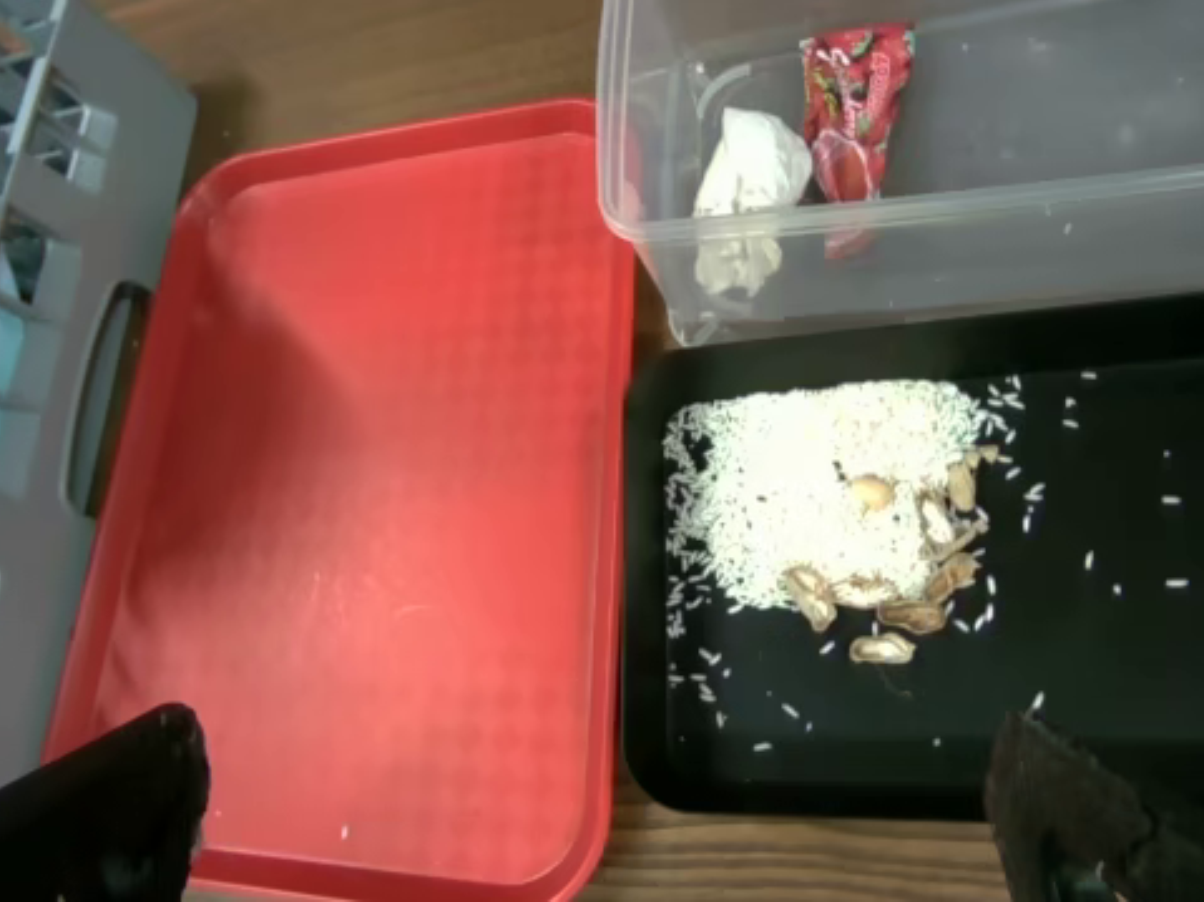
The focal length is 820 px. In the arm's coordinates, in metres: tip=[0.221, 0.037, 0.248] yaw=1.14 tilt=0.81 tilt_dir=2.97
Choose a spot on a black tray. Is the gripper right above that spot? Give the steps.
Black tray: at (1187, 677)
Spot straight below the gripper: (759, 744)
Offset right in the picture ≈ 0.157 m
Offset up in the picture ≈ 0.024 m
Picture right, in the arm's axes = (cos(yaw), sin(yaw)) = (cos(1.14), sin(1.14)) = (0.418, 0.909)
Picture up, in the arm's axes = (-sin(yaw), cos(yaw)) = (-0.909, 0.418)
Move = offset right × picture right + offset up × picture up = 0.157 × (0.418, 0.909) + 0.024 × (-0.909, 0.418) = (0.044, 0.153) m
New position = tip + move = (0.221, 0.037) + (0.044, 0.153) = (0.265, 0.190) m
Distance to move = √(0.044² + 0.153²) = 0.159 m
Lined up (within 0.02 m)? 0.159 ≥ 0.02, so no
